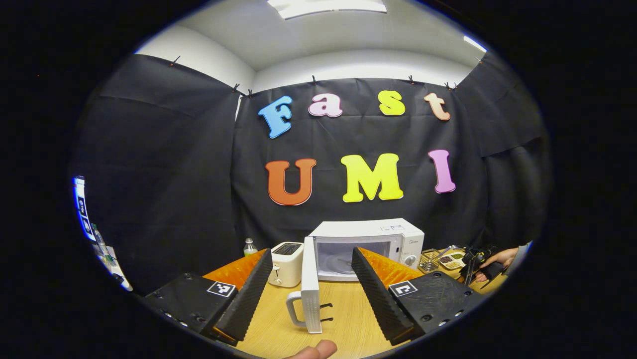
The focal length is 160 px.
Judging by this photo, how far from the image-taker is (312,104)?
96.5cm

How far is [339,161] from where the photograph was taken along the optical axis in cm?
87.6

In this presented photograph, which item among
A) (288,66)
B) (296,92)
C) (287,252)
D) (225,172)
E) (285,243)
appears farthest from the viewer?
(288,66)

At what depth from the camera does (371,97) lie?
909mm

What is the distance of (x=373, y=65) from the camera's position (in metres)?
1.049

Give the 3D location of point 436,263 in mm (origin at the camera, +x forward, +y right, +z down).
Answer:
(427, 490, 381)

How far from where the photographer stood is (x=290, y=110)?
980 mm

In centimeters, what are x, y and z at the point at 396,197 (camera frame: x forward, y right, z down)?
(77.1, 43.0, 9.9)

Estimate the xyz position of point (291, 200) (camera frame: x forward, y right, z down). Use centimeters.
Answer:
(86.8, -13.8, 11.8)

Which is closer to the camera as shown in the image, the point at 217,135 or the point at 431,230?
the point at 431,230

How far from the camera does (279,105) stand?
1.001 m

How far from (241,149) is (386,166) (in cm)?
88.8

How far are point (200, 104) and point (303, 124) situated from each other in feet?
2.354

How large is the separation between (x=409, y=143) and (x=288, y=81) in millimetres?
1480

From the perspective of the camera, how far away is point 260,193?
890 millimetres

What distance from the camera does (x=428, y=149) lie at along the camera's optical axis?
0.768 m

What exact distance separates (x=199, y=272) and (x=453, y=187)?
5.127ft

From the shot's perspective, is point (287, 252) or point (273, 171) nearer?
point (287, 252)

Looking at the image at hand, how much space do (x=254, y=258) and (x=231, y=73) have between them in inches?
86.84

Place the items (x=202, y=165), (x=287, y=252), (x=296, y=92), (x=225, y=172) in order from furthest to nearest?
(x=296, y=92) → (x=225, y=172) → (x=202, y=165) → (x=287, y=252)

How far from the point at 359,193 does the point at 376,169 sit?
17.9 cm

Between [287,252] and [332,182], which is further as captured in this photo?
[332,182]

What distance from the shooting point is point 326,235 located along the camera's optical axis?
1.672 ft
